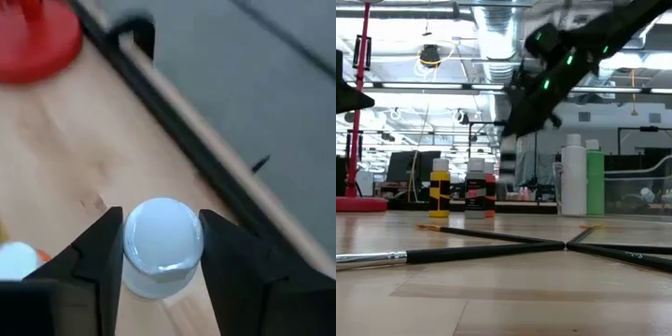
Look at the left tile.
Depth reading at the small white-capped bottle at (161, 245), in metres? Answer in a sentence. From where the picture was taken, the small white-capped bottle at (161, 245) is about 0.095 meters away.
Depth reading at point (138, 270), in metres? Answer in a sentence. From where the picture was taken, point (138, 270) is about 0.093 meters away.
Depth reading at point (186, 215), in metres? Answer in a sentence. From where the picture was taken, point (186, 215) is about 0.100 meters away.
Depth reading at point (304, 49), in metres? Answer in a sentence. From where the picture was taken, point (304, 49) is about 1.826 meters away.
